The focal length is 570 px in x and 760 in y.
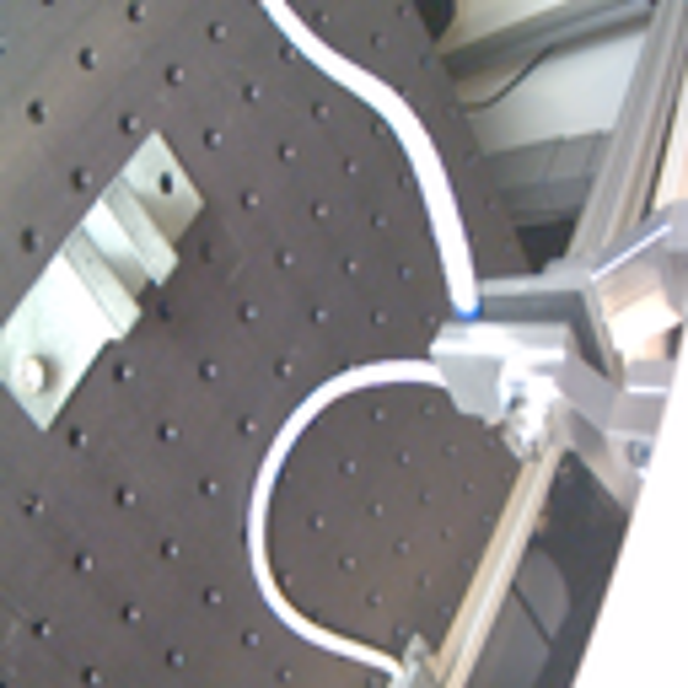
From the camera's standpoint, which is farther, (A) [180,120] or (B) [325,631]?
(B) [325,631]

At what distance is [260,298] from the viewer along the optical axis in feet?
0.774

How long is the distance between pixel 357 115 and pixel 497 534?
0.721ft

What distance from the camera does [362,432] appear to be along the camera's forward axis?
27.0 cm

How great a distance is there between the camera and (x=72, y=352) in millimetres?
187

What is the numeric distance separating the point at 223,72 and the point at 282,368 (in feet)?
0.322

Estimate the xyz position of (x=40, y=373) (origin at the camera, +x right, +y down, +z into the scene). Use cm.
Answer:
(-10.1, 0.6, 17.5)

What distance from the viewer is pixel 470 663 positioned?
0.343 meters

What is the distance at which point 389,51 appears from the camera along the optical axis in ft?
0.905

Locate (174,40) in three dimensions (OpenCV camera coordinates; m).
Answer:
(-0.066, -0.092, 0.209)

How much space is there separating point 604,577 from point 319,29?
34.4cm

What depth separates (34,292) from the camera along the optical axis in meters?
0.179

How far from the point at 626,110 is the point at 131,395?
525 millimetres

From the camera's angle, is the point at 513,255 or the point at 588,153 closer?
the point at 513,255

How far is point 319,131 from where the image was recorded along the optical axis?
251mm

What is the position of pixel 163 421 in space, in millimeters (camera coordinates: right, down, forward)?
(-68, 21, 212)

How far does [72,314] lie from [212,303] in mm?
57

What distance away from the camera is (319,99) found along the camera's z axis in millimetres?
251

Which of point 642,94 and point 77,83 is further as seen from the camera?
point 642,94

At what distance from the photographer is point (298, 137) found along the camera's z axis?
0.245m

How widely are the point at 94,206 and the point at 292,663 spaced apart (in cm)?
17.2

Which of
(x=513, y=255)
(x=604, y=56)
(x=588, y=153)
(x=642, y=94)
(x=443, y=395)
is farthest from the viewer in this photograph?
(x=604, y=56)

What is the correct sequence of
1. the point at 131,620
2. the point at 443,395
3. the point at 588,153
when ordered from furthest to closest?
the point at 588,153 → the point at 443,395 → the point at 131,620
